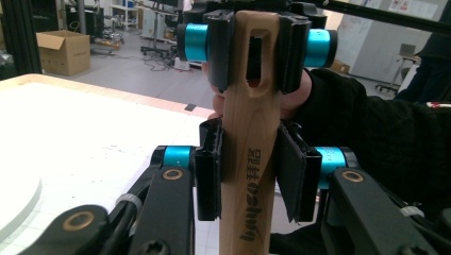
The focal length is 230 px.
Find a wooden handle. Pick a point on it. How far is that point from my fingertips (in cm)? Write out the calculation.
Where the fingertips would meet: pixel (245, 142), depth: about 11.4 cm
Wooden handle: pixel (251, 119), depth: about 8.2 cm
Forward = object depth - fingertip depth = 8.2 - 11.4 = -3.2 cm
Right of the fingertips: about 0.0 cm
Down from the fingertips: about -1.0 cm
Straight-line distance = sqrt(forward^2 + right^2 + down^2) = sqrt((-3.2)^2 + 0.0^2 + (-1.0)^2) = 3.4 cm
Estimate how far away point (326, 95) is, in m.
0.246
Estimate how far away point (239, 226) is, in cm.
8.7
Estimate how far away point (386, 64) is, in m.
3.967
